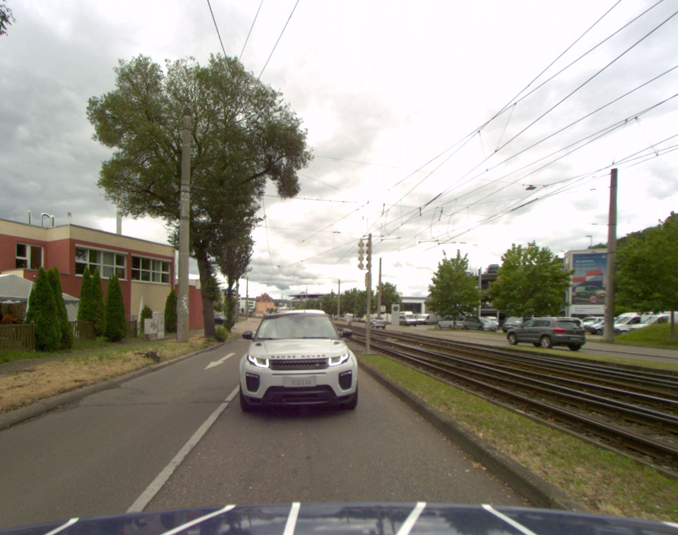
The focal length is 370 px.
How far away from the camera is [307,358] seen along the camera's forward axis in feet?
17.8

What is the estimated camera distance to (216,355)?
15473mm

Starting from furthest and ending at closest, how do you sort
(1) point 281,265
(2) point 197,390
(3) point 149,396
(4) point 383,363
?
(1) point 281,265
(4) point 383,363
(2) point 197,390
(3) point 149,396

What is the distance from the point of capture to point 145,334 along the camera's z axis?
74.5ft

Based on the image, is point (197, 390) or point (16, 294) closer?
point (197, 390)

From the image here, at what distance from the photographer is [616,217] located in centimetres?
2661

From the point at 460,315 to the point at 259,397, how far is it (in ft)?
145

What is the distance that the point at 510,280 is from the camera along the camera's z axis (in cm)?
3418

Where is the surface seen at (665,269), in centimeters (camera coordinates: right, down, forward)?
(1853, 35, 2382)

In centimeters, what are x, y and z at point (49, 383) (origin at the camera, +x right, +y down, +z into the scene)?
(-641, 252, 724)

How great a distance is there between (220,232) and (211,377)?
11.6 m

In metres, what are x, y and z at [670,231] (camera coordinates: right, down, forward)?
(18.66, -1.81, 24.02)

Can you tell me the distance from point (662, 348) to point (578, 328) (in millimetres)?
7649

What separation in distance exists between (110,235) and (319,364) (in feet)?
81.4

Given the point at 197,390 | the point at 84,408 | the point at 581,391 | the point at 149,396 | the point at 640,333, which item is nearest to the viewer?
the point at 84,408

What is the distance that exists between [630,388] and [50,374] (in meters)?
14.3

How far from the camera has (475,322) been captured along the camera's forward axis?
47.8 m

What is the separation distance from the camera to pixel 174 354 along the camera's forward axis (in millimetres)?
13258

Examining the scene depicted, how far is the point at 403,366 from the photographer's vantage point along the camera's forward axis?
490 inches

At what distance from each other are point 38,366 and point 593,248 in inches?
2528

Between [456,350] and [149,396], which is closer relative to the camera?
[149,396]

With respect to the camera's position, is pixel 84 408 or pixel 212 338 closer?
pixel 84 408

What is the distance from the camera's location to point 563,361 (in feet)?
47.3
